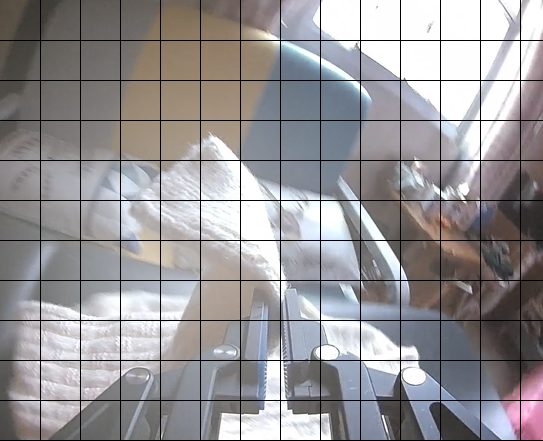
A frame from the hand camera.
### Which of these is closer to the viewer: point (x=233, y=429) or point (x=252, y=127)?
Point (x=233, y=429)

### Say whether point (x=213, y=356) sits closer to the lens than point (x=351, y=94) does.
Yes

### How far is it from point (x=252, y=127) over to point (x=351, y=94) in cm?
35.6 cm

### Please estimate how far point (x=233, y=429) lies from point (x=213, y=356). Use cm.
23.0 cm

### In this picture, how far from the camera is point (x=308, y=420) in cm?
26.3 cm

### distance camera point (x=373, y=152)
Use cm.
124.9 cm

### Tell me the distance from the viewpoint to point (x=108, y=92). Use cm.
63.5 cm

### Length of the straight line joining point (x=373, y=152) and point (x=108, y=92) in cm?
112.6 cm

